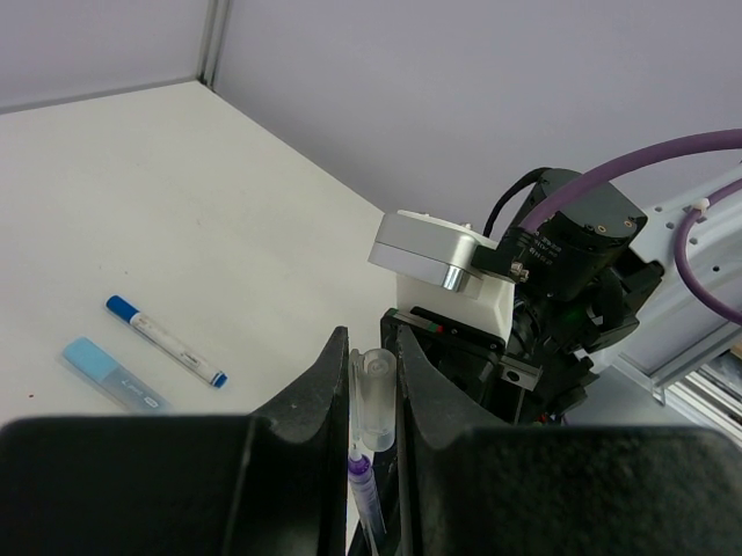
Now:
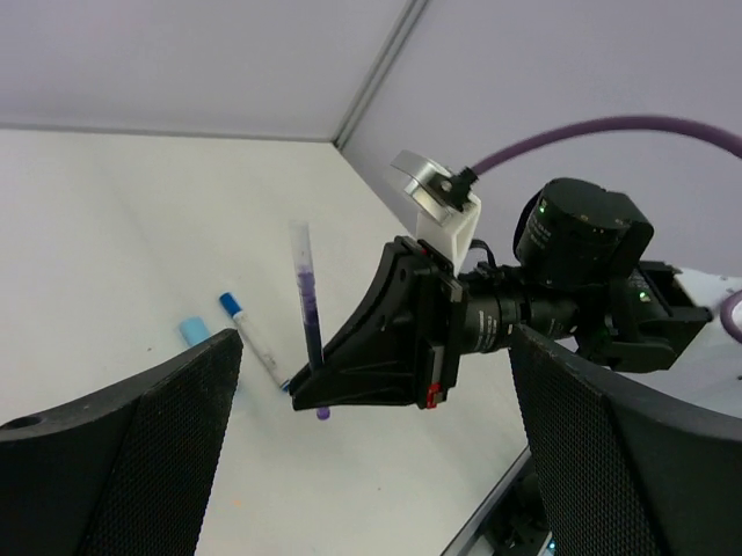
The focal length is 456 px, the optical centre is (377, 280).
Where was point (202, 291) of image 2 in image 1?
[79, 304]
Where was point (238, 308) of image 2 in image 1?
[133, 310]
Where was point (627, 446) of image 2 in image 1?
on the gripper
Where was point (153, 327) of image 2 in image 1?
[28, 367]
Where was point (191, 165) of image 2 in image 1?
[21, 150]
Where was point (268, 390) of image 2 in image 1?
[197, 393]
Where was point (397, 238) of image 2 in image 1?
moved
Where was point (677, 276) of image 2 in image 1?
moved
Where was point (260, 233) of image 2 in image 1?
[137, 212]
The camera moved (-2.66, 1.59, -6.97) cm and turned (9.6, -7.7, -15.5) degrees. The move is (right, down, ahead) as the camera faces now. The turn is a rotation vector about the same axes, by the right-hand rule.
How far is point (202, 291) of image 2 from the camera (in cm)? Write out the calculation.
Match in image 1: (79, 304)
Lens distortion: small
Corrected for the turn = (79, 304) rotated by (-9.6, 7.7, 15.5) degrees = (152, 308)
Shift in x = 152 - 202 = -50 px
Pixels from centre = 152 - 377 = -225 px
Depth = (focal length * move right - pixels from centre * move ahead) / shift = (456 * (-2.66) - (-225) * (-6.97)) / (-50) = (-1212.96 - 1568.25) / (-50) = -2781.21 / (-50) = 55.6 cm
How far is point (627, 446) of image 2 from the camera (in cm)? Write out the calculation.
Match in image 1: it moves with the camera, so can't triangulate
Depth: about 7.8 cm
